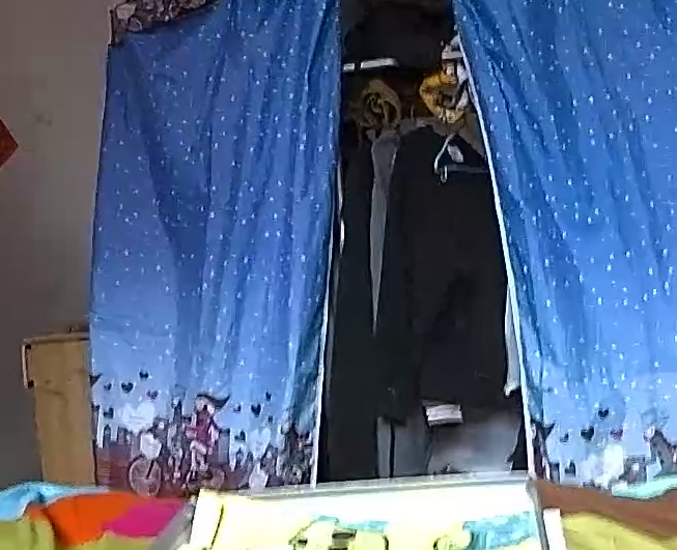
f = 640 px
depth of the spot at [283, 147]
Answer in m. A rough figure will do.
The depth of the spot at [283, 147] is 1.3 m.
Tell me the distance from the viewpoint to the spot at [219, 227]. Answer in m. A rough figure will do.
Relative to the camera, the spot at [219, 227] sits at a depth of 1.4 m.
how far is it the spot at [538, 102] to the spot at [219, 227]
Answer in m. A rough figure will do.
Between the spot at [538, 102] and the spot at [219, 227], the distance is 0.7 m.
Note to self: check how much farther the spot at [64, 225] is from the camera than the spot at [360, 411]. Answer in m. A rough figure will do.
From the camera, the spot at [64, 225] is more distant than the spot at [360, 411] by 1.6 m.
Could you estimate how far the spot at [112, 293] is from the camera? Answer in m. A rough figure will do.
The depth at the spot at [112, 293] is 1.5 m.
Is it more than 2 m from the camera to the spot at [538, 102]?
No
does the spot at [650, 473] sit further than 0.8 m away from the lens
Yes
